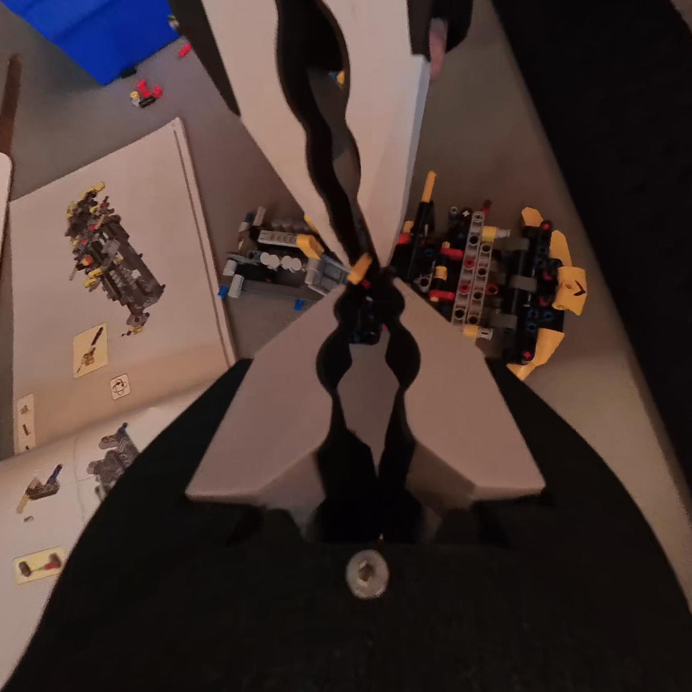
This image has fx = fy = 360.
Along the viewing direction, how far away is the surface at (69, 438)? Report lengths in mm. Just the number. 265
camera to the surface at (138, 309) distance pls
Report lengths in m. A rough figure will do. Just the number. 0.30
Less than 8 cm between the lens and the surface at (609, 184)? No
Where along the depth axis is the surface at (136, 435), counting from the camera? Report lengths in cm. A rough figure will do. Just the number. 25
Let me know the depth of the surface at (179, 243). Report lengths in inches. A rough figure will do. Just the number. 12
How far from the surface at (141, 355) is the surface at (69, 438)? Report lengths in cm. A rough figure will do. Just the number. 7
